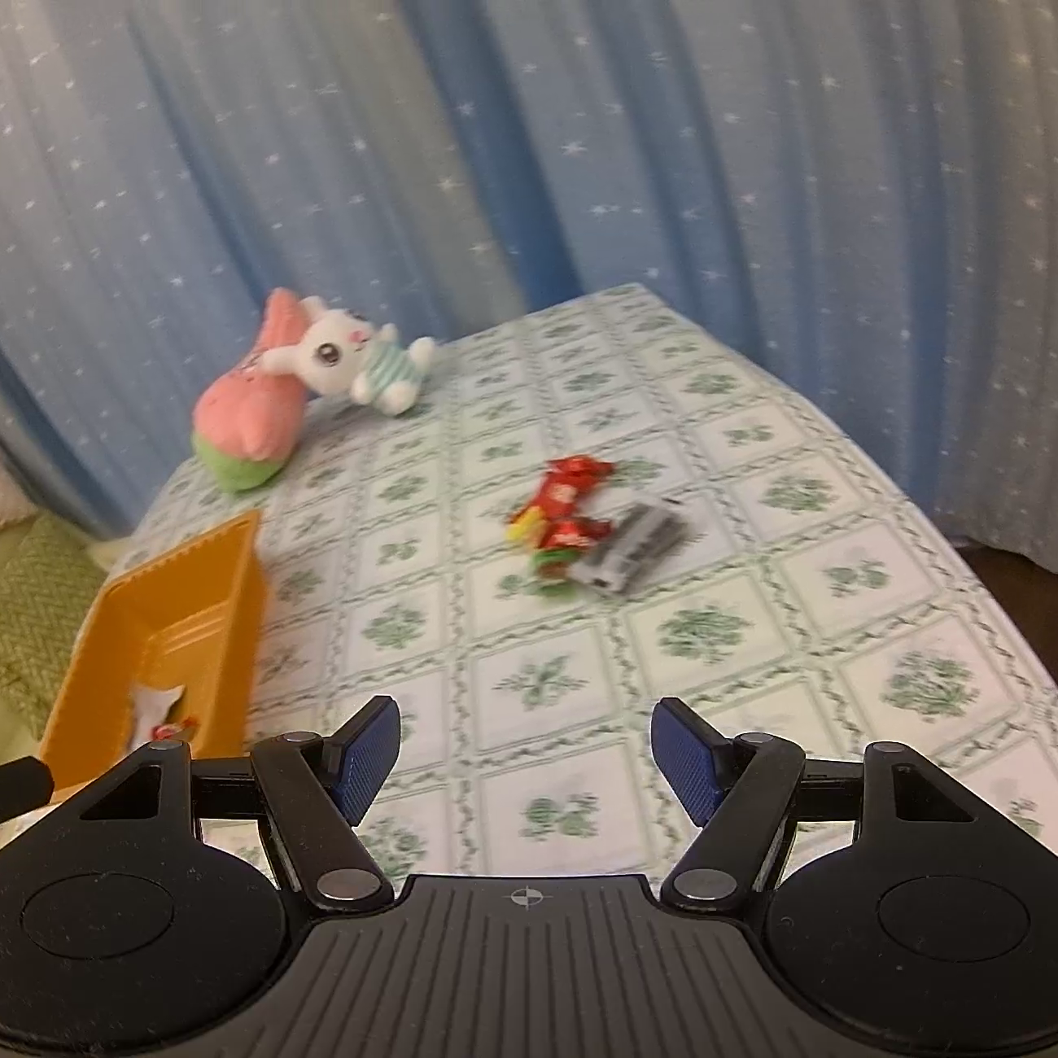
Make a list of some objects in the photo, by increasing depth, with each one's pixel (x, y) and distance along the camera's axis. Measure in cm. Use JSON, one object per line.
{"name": "gray plastic object", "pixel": [590, 967], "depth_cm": 4.6}
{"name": "gray plastic object", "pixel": [646, 531], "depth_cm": 39.0}
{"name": "orange plastic bin", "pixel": [190, 617], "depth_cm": 53.5}
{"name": "pink plush toy", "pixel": [247, 424], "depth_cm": 61.4}
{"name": "white plush toy", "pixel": [340, 351], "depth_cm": 64.2}

